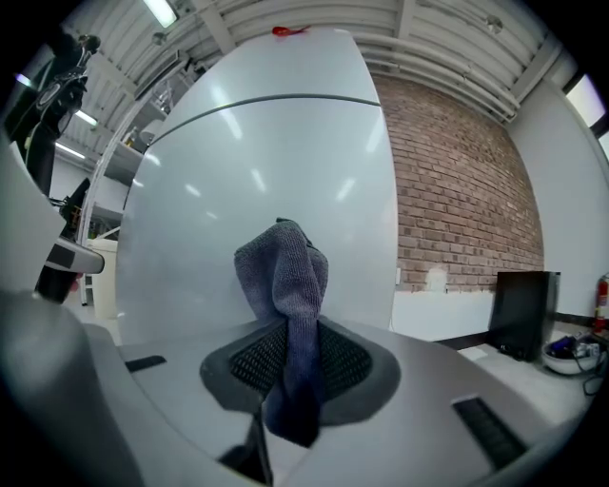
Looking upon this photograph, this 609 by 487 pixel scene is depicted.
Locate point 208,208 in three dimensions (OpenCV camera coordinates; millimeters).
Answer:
(-109, -44, 147)

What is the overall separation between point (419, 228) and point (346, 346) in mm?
866

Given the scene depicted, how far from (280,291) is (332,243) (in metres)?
0.067

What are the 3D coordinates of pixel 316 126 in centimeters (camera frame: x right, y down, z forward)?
(1.6, -14.4, 14.2)

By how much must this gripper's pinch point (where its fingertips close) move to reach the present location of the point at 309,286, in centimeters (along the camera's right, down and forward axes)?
(1.2, -2.5, -1.0)

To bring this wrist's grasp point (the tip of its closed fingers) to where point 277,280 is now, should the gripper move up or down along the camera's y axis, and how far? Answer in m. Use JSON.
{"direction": "up", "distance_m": 0.029}

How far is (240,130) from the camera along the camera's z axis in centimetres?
15.2

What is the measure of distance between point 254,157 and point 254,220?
79 millimetres

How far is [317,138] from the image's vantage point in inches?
5.71

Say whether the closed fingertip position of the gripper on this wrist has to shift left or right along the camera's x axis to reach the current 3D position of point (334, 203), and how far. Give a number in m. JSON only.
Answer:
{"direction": "right", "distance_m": 0.039}

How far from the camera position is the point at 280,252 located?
0.343 feet

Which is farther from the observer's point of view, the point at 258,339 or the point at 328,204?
the point at 328,204

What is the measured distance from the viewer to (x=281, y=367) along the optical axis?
89mm

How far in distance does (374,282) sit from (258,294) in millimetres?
108

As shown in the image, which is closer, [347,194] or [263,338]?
[263,338]

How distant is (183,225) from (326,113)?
229mm

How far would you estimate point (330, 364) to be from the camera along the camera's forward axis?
81 millimetres

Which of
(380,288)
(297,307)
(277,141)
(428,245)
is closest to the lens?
(297,307)

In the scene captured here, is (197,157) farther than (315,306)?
Yes

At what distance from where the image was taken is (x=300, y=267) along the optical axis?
0.098 m

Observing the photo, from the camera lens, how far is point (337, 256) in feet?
0.440

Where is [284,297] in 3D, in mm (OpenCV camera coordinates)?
(-13, 36, 98)

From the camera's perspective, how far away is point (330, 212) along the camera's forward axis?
5.43 inches

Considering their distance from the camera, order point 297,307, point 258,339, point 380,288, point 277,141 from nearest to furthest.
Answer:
1. point 258,339
2. point 297,307
3. point 380,288
4. point 277,141

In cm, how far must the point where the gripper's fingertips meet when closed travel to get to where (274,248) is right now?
5.3

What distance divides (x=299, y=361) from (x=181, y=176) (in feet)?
0.860

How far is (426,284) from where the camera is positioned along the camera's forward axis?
2.026 ft
